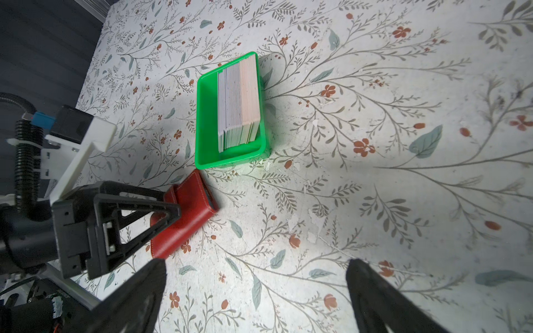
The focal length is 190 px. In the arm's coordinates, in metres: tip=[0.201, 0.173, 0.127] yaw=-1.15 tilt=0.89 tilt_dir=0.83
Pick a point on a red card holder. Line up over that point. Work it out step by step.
Red card holder: at (191, 193)
Spot straight below the gripper: (305, 248)
Gap right in the image ≈ -0.140 m
Gap up in the image ≈ 0.062 m
Image right, in the arm's axes = (cos(yaw), sin(yaw)) = (cos(-1.15), sin(-1.15)) = (0.408, -0.913)
Image up, in the arm's axes = (-sin(yaw), cos(yaw)) = (0.913, 0.408)
Move = gap right × image right + gap up × image up = -0.140 × (0.408, -0.913) + 0.062 × (0.913, 0.408) = (-0.001, 0.153) m
Target = tip + move = (0.201, 0.173) + (-0.001, 0.153) = (0.200, 0.326) m
Length of the move = √((-0.001)² + 0.153²) = 0.153 m
Lined up before the move (within 0.02 m)? 0.153 ≥ 0.02, so no
